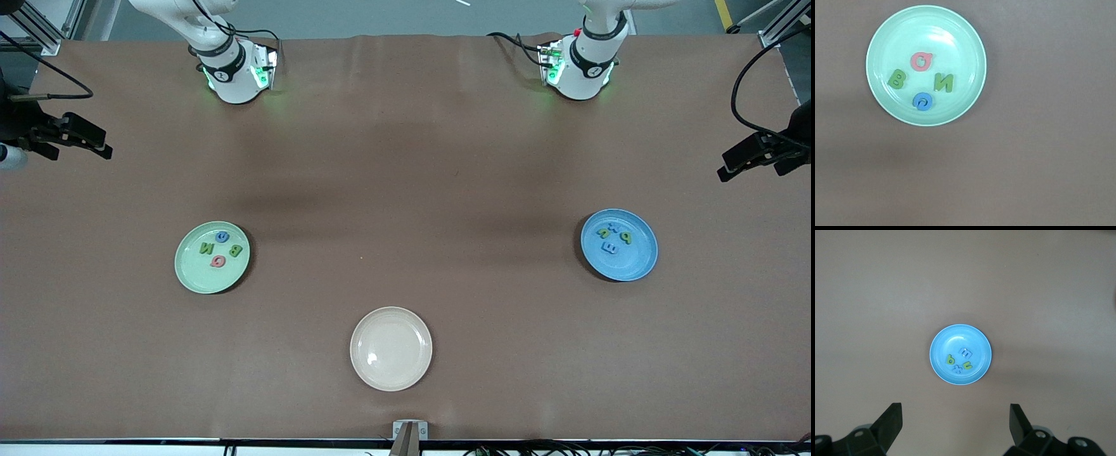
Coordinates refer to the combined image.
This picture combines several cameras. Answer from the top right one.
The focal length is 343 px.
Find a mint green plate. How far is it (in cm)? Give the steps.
Pixel: (885, 43)
Edge pixels: (865, 66), (986, 66)
Size in pixels = 986 - 865 = 121 px
True size ≈ 19.9 cm
Depth = focal length * true size / size in pixels = 343 * 19.9 / 121 = 56.4 cm
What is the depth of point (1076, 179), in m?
0.612
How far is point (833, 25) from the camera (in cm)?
57.8
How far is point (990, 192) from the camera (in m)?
0.623
